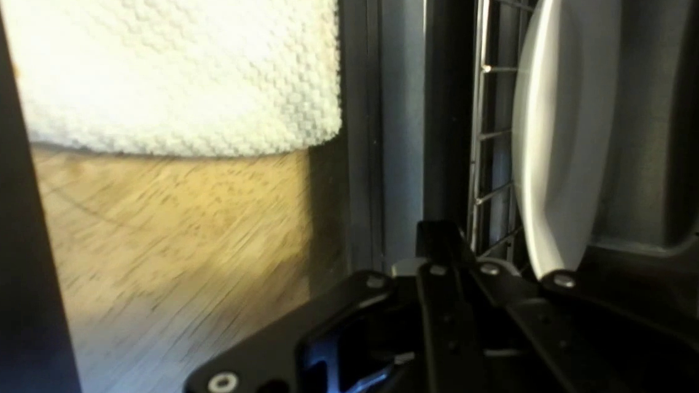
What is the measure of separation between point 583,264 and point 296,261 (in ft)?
0.904

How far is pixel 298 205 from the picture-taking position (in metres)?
0.215

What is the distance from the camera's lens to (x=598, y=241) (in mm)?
375

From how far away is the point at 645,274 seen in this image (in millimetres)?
352

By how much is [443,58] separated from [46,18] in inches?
8.11

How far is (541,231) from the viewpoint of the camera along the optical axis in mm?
228

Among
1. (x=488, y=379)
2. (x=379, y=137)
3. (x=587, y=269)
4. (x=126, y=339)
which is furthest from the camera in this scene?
(x=587, y=269)

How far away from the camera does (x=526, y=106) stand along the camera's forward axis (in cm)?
20.9

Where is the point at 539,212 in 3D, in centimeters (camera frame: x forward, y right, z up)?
(22.5, 9.6, -0.8)

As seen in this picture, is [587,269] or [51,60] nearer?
[51,60]

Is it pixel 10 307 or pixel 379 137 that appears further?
pixel 379 137

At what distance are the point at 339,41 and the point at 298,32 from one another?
2.5 centimetres

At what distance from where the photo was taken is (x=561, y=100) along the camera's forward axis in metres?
0.229

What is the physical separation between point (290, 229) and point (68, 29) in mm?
120

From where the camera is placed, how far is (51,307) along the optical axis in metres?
0.086

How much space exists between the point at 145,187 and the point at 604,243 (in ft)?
1.177

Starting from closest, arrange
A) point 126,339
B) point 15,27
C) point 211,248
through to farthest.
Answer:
point 15,27, point 126,339, point 211,248

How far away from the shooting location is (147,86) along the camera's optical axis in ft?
0.448

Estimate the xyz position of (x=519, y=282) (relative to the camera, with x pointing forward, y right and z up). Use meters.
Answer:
(0.122, 0.046, -0.024)

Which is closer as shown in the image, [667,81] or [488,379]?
[488,379]

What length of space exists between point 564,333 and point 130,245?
133 mm

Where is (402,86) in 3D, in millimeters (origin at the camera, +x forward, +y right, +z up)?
(212, 25, 52)

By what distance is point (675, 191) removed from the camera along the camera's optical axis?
346 mm
